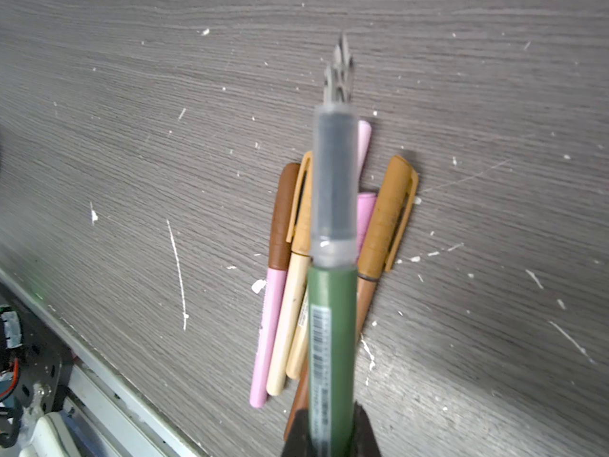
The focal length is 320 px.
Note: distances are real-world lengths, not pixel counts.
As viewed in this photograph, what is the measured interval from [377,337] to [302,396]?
5.3 centimetres

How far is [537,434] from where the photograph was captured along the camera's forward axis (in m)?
0.127

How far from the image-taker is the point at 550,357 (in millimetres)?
127

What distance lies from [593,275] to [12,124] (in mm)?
543

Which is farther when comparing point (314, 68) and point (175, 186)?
point (175, 186)

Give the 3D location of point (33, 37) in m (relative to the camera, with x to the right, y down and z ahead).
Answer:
(-0.294, -0.195, 0.384)

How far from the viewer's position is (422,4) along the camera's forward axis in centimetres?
16.7

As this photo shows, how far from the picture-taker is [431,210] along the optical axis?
0.156 metres

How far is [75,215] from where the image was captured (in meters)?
0.321

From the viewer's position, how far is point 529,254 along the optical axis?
0.438ft

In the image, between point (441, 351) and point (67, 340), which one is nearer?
point (441, 351)

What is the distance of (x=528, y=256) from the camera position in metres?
0.134

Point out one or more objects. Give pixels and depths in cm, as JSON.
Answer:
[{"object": "green pen", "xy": [329, 340], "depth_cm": 7.1}]

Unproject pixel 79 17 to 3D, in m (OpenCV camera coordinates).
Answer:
(-0.216, -0.191, 0.337)

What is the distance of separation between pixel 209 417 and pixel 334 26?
9.75 inches

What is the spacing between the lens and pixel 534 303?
131 millimetres

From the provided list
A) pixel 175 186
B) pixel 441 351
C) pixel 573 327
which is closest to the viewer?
pixel 573 327
